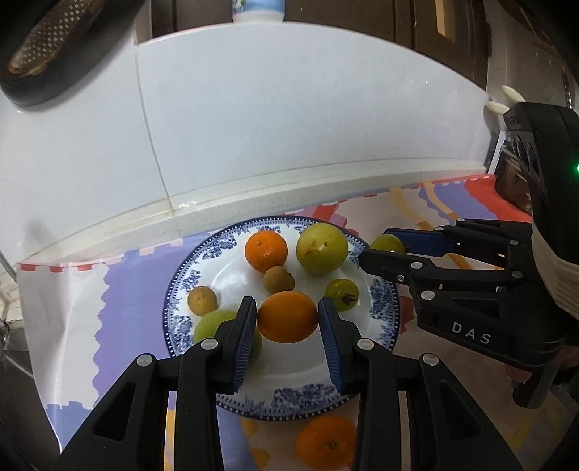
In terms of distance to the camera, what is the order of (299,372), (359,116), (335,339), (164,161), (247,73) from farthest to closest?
(359,116)
(164,161)
(247,73)
(299,372)
(335,339)

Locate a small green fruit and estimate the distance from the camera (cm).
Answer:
(388, 243), 14.7 cm

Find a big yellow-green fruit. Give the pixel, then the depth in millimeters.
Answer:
(322,248), 191 millimeters

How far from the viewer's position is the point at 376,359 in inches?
2.52

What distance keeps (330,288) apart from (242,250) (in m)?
0.110

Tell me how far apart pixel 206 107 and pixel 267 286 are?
0.615 feet

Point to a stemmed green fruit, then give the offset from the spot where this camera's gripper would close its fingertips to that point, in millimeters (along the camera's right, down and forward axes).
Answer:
[342, 294], offset (45, 4, 43)

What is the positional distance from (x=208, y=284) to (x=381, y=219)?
23.1 cm

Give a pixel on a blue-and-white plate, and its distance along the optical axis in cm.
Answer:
(384, 308), 17.7 cm

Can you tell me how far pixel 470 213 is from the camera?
0.303m

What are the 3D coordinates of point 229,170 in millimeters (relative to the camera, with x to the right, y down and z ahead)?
(-66, -87, 240)

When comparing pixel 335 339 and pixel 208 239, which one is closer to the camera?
pixel 335 339

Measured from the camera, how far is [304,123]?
0.229 meters

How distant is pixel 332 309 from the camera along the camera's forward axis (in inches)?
3.88

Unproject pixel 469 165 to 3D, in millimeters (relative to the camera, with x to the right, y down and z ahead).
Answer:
(437, -194, 371)

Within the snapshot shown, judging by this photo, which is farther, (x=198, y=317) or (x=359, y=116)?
(x=359, y=116)

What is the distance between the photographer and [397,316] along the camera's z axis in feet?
0.548

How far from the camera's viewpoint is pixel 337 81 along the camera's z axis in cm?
20.2

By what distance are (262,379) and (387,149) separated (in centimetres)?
33.2

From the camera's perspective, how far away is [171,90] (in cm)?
15.5

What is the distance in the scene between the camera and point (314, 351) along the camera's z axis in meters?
0.162
